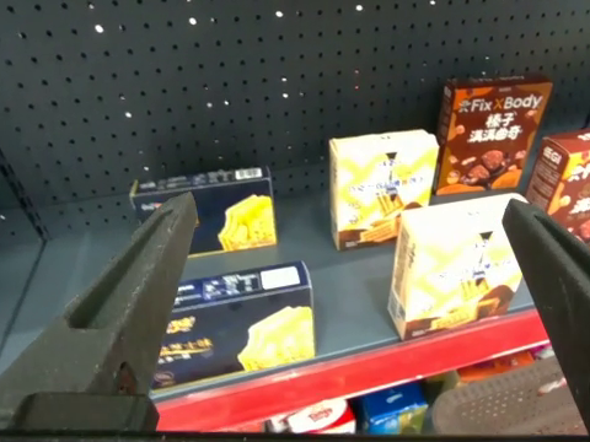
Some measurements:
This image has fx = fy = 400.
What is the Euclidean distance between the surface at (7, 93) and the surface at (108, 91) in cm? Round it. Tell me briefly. Straight line: 10 centimeters.
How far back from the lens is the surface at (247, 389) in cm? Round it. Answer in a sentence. That's 41 centimeters.
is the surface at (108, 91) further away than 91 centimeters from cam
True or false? false
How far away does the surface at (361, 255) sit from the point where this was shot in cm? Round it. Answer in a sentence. The surface at (361, 255) sits about 55 centimeters away.
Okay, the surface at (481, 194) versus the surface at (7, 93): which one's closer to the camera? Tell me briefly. Should be the surface at (7, 93).
